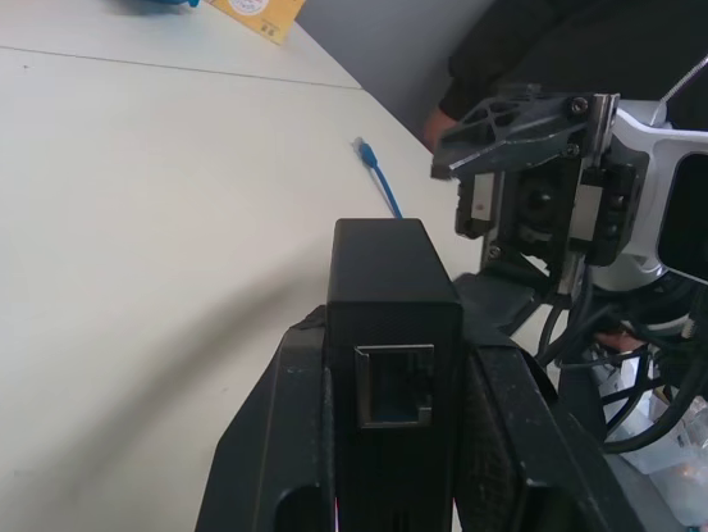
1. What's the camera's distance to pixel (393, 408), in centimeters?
7.4
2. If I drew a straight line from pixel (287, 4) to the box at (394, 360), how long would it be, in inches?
24.2
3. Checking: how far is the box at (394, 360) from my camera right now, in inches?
2.9
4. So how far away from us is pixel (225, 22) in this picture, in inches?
22.0
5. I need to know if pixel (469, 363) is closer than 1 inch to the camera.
no
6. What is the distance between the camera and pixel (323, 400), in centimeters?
6.6
